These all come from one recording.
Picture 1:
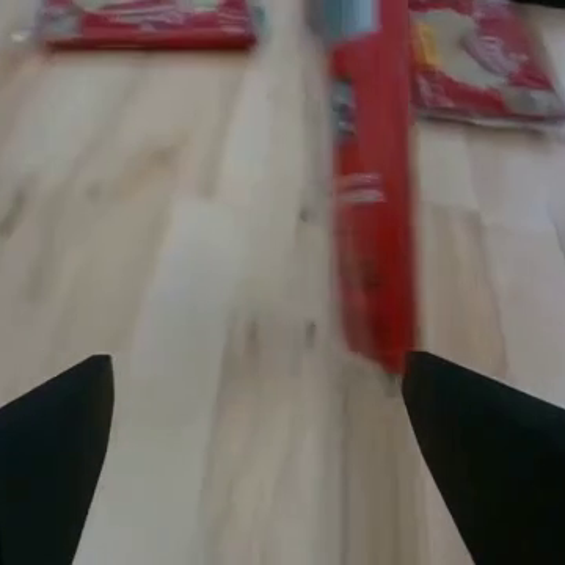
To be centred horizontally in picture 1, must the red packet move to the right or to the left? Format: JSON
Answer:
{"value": "right"}
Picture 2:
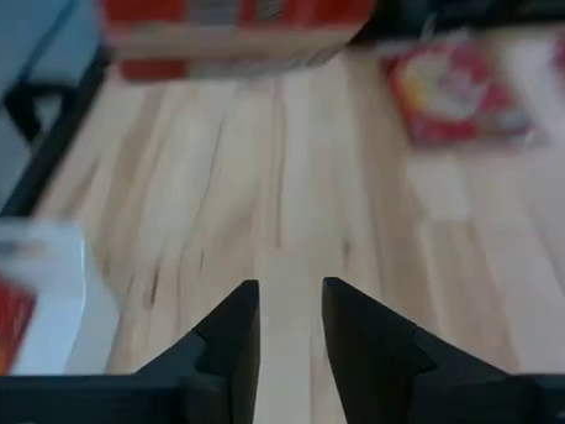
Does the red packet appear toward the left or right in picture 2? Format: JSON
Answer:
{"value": "right"}
